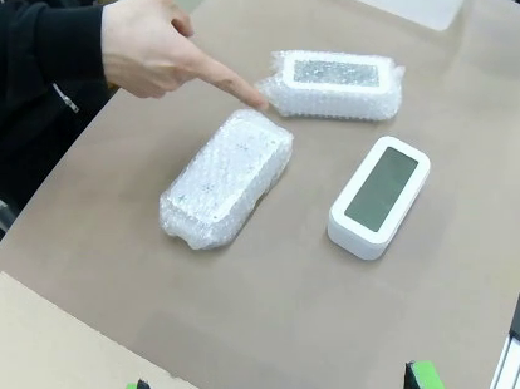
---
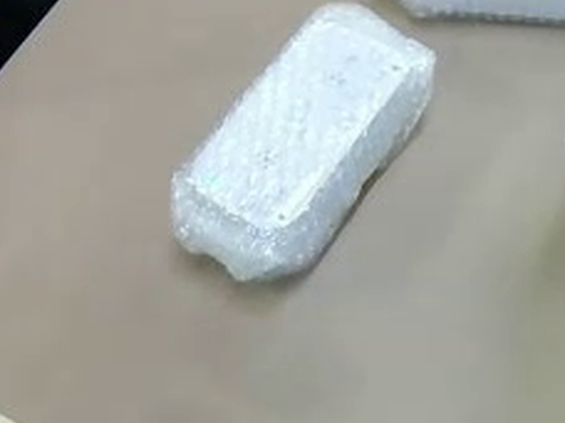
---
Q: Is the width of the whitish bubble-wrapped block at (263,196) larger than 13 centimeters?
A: no
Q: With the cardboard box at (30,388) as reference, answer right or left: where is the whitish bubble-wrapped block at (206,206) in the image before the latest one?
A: right
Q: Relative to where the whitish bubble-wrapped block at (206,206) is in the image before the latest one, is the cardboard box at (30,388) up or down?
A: down
